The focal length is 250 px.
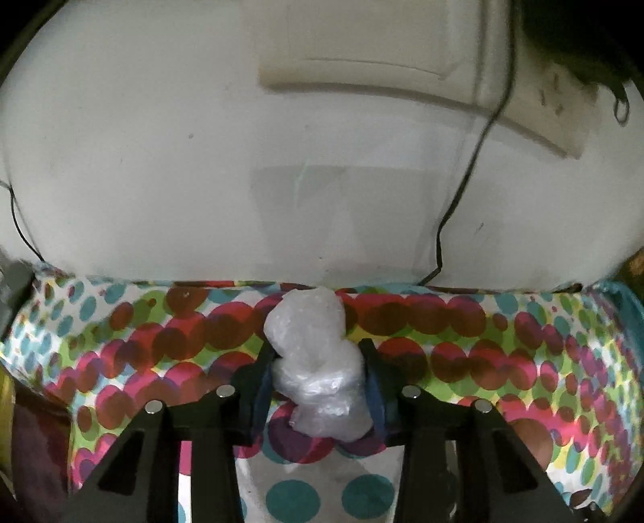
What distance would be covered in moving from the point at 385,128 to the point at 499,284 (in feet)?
0.475

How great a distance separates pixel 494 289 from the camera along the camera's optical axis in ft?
0.507

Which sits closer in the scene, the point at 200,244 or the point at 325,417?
the point at 325,417

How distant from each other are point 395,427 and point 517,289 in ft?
0.556

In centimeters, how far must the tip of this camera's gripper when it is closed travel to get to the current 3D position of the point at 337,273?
4.3

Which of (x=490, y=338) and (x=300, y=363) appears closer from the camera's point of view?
(x=300, y=363)

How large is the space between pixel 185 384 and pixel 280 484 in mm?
72

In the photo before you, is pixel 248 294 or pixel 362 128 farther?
pixel 248 294

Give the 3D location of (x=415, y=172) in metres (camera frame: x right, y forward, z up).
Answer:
(0.044, 0.097, 0.047)

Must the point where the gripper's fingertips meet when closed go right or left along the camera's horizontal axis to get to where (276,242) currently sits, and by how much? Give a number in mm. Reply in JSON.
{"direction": "left", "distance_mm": 22}

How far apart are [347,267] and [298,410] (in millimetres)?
84

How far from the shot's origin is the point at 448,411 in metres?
0.065

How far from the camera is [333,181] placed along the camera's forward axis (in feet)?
0.341

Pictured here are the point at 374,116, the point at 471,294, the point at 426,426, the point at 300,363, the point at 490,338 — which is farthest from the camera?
the point at 471,294

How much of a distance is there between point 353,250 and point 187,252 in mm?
101

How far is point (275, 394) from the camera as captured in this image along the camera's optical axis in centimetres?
11.1

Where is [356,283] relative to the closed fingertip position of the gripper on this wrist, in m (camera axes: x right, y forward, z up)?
(0.025, 0.025, 0.031)

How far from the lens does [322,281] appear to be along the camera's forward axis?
155 millimetres

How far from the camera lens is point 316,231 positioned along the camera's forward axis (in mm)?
126

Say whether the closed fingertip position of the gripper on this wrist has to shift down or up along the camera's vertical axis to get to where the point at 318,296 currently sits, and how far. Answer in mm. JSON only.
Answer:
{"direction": "up", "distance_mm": 26}

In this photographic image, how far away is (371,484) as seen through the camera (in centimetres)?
8.1

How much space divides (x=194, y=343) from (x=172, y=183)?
3.53 inches

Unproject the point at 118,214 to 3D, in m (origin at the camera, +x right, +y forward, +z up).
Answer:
(-0.124, 0.114, 0.040)

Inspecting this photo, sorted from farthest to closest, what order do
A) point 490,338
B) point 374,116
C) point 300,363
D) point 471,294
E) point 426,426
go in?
point 471,294
point 490,338
point 300,363
point 374,116
point 426,426

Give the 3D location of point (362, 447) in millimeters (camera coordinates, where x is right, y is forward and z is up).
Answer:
(21, 94, -79)

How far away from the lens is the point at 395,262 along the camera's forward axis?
0.462 feet

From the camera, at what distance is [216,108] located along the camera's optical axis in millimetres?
76
